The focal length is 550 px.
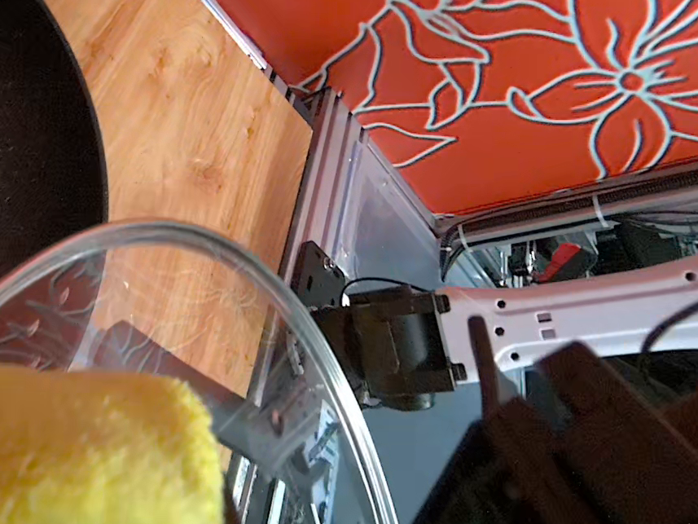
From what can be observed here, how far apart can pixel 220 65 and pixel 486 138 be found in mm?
365

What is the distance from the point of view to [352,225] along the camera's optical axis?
2.221ft

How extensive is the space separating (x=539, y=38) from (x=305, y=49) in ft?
0.806

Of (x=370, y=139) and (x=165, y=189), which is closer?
(x=165, y=189)

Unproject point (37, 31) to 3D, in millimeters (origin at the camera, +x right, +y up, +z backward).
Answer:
(-174, 123, -268)

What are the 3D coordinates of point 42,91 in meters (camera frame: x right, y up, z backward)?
(-0.177, 0.093, -0.281)

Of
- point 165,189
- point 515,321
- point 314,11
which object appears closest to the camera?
point 165,189

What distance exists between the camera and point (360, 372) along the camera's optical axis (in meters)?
0.497

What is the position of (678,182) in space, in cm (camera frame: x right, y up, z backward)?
(35.1, 9.1, -73.8)

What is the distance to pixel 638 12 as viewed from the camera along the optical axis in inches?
23.36

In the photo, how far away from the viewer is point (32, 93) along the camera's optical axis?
281mm

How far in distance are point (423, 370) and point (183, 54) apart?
32.9 centimetres

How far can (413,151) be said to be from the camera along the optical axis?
2.559ft

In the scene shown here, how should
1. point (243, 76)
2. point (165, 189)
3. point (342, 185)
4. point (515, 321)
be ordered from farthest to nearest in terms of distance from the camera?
point (342, 185), point (243, 76), point (515, 321), point (165, 189)

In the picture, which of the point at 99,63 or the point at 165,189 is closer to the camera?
the point at 99,63

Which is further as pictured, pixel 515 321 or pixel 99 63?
pixel 515 321

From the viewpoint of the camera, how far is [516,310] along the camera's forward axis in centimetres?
48.4

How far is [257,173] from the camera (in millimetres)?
545

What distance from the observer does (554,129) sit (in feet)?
2.364

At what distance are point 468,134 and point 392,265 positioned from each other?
179mm

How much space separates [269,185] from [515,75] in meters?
0.305

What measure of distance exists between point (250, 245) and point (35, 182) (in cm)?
24.5

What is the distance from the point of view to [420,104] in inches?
28.07
